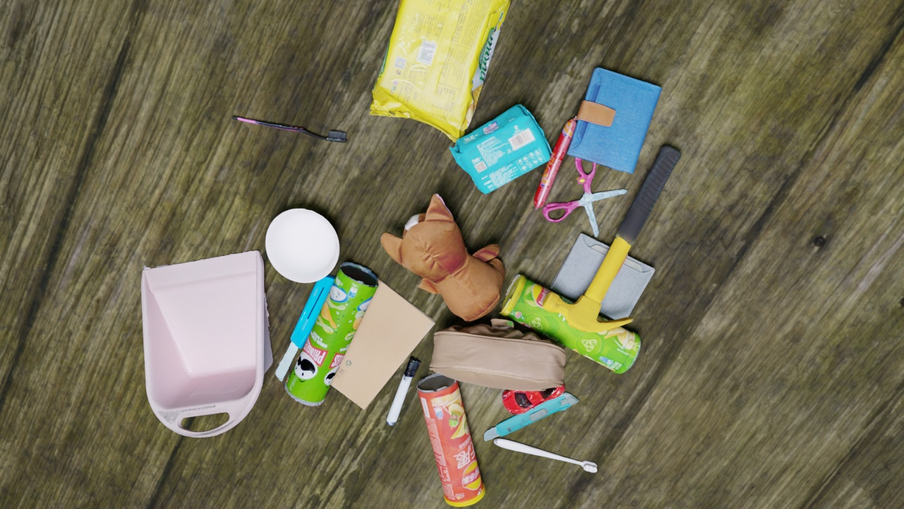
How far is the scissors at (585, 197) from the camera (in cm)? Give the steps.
Edge pixels: (594, 163), (556, 222)
Physical size across the line of sight: about 10.9 cm
Size in pixels = sqrt((594 - 556)^2 + (222 - 163)^2) = 70 px
Focal length: about 650 px
Distance from the camera = focal length * physical size / size in pixels = 650 * 10.9 / 70 = 101.2 cm
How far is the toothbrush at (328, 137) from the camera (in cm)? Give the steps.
Edge pixels: (233, 119), (347, 135)
Physical size across the line of sight: about 18.1 cm
Size in pixels = sqrt((347 - 233)^2 + (135 - 119)^2) = 115 px
Distance from the camera = focal length * physical size / size in pixels = 650 * 18.1 / 115 = 102.3 cm
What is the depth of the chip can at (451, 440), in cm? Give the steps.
Edge pixels: (434, 373), (468, 505)
Physical size across the line of sight: about 23.0 cm
Size in pixels = sqrt((468 - 434)^2 + (505 - 373)^2) = 136 px
Distance from the camera = focal length * physical size / size in pixels = 650 * 23.0 / 136 = 109.9 cm
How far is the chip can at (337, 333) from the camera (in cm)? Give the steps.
Edge pixels: (363, 266), (299, 402)
Physical size across the line of sight: about 24.5 cm
Size in pixels = sqrt((363 - 299)^2 + (402 - 266)^2) = 150 px
Distance from the camera = focal length * physical size / size in pixels = 650 * 24.5 / 150 = 106.2 cm
